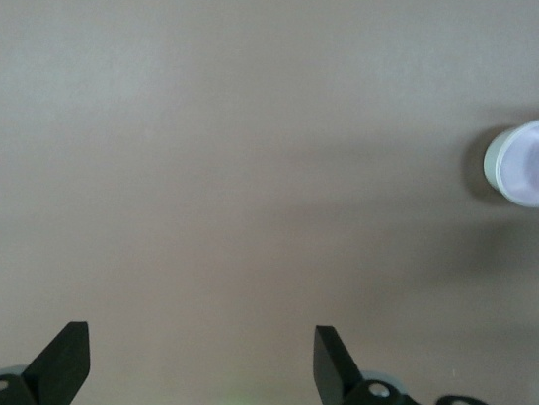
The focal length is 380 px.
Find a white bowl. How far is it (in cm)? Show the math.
Location: (511, 159)
Opposite edges: (511, 128), (511, 202)
Apparent size = 202 - 128 = 74 px
Actual size ≈ 10.2 cm
Depth = focal length * actual size / apparent size = 380 * 10.2 / 74 = 52.4 cm
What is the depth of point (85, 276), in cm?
61.9
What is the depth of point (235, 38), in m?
0.537
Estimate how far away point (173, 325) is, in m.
0.638
